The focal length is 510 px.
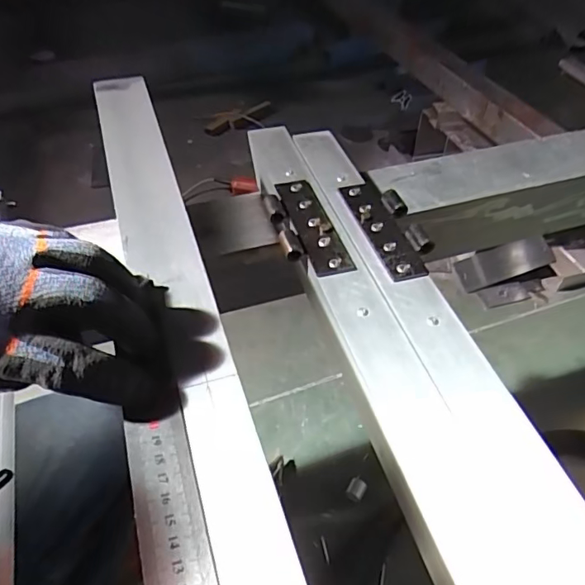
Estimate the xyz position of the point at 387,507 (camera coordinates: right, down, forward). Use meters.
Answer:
(0.166, 0.375, 0.899)

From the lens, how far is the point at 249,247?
23.26 inches

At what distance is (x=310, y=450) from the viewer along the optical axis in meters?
1.00

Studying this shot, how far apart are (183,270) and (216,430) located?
4.71 inches

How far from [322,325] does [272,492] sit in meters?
0.93

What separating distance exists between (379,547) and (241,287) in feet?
1.75

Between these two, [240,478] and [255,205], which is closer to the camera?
[240,478]

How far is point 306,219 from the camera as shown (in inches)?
21.07

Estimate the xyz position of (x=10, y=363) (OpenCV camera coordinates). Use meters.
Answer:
(-0.123, 0.031, 0.223)

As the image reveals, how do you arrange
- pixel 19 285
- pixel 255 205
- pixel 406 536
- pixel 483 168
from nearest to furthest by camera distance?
pixel 19 285 → pixel 255 205 → pixel 483 168 → pixel 406 536

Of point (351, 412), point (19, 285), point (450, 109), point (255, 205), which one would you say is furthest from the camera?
point (450, 109)

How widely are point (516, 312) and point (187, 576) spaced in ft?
3.93

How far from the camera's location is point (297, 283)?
0.63m

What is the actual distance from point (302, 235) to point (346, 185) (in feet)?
0.34

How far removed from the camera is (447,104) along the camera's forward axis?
1.42 meters

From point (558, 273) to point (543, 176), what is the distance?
0.73 meters

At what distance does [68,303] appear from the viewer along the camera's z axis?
24.0cm

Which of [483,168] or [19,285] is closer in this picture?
[19,285]

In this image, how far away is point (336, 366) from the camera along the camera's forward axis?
1.12 m

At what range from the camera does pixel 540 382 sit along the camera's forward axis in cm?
113.0

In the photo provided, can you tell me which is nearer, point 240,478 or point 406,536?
point 240,478

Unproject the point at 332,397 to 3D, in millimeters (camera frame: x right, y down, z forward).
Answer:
(83, 218, 1065)

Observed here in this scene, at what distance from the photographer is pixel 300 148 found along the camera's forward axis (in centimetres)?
64.6
